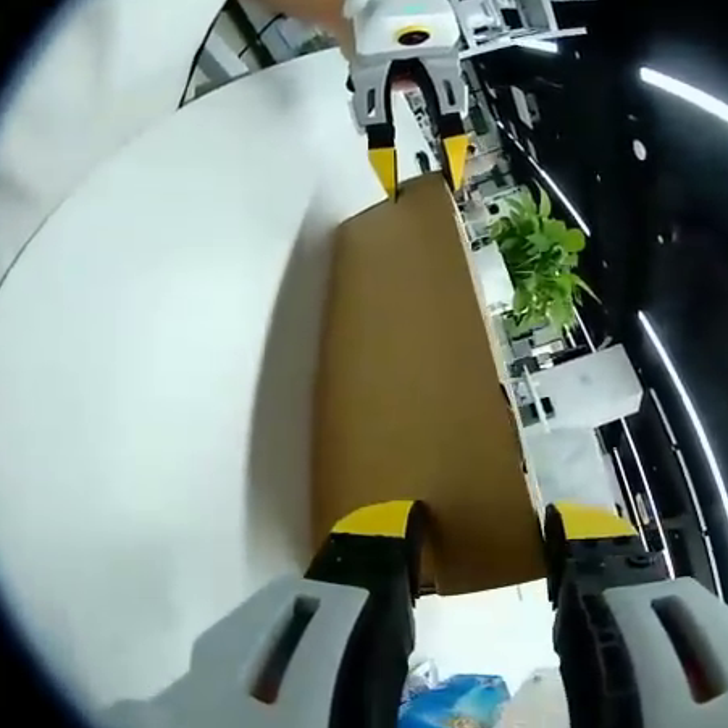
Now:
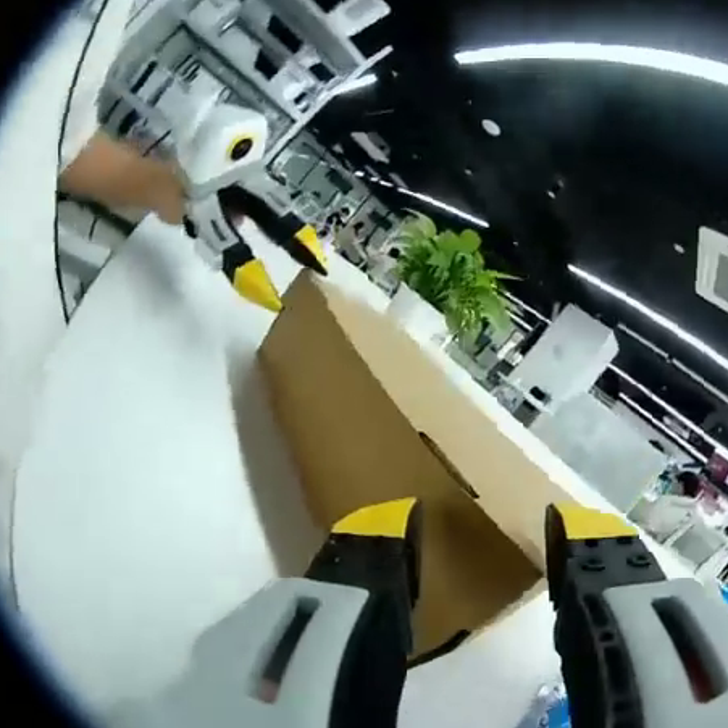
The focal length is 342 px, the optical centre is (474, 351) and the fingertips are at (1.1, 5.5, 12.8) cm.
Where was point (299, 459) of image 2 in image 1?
[324, 363]
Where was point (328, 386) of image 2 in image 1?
[399, 291]
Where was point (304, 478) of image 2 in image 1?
[319, 389]
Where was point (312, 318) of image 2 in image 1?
[428, 221]
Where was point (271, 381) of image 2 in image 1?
[337, 262]
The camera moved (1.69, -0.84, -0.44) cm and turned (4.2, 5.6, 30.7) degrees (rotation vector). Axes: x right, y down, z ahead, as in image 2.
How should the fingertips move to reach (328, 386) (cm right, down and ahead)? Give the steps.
In image 1: (399, 291)
Lens distortion: too large to triangulate
Depth by eye ≈ 19.3 cm
Right of the camera ≈ -8.9 cm
Down from the camera ≈ 2.1 cm
Offset = (right, down, depth) − fingertips = (-8.9, 2.1, 19.3) − (1.1, 5.5, 12.8) = (-10.0, -3.4, 6.5) cm
Is that point where the fingertips would close? no
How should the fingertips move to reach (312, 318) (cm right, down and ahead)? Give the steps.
In image 1: (428, 221)
Lens distortion: too large to triangulate
Depth by eye ≈ 22.9 cm
Right of the camera ≈ -11.9 cm
Down from the camera ≈ -2.4 cm
Offset = (right, down, depth) − fingertips = (-11.9, -2.4, 22.9) − (1.1, 5.5, 12.8) = (-13.0, -7.9, 10.1) cm
Is that point where the fingertips would close? no
